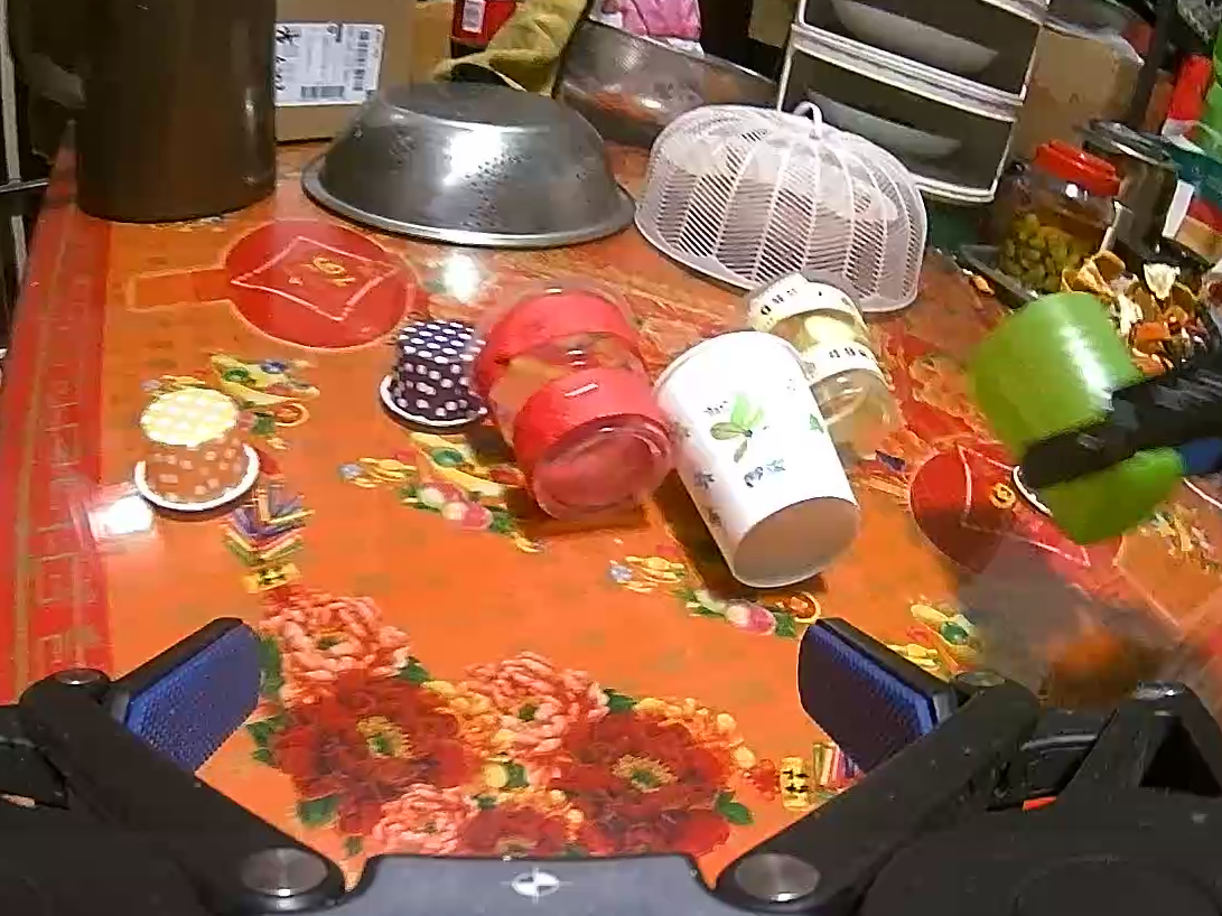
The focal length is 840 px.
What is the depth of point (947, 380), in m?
0.48
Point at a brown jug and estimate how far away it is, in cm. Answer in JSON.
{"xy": [182, 33], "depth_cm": 45.5}
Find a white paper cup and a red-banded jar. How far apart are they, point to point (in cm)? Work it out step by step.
White paper cup: pixel (756, 451), depth ~ 28.0 cm
Red-banded jar: pixel (577, 401), depth ~ 28.8 cm
Offset in the image plane ~ 6.4 cm
Depth offset = 28.8 - 28.0 = 0.8 cm
Straight-line distance = sqrt(offset in the image plane**2 + depth offset**2) = sqrt(6.4**2 + 0.8**2) = 6.4 cm
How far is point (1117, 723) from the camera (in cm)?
7.6
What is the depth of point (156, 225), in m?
0.50
